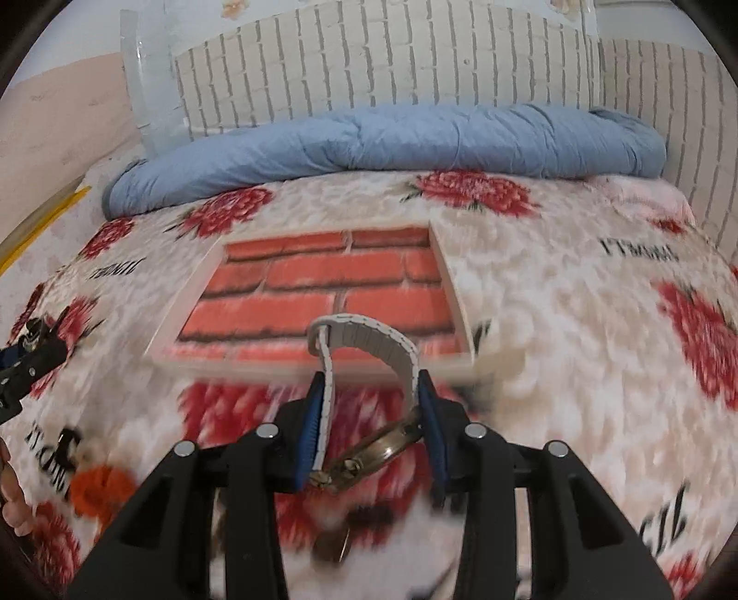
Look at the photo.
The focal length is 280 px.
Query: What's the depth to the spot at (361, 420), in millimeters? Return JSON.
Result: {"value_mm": 217}
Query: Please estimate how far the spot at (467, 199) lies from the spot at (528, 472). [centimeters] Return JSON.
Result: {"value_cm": 52.4}
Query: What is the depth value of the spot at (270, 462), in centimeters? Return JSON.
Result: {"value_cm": 6.5}
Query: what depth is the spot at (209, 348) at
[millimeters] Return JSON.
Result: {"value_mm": 279}
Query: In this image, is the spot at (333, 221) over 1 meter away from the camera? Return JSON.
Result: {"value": false}
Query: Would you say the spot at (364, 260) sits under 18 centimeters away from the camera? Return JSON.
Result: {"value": false}
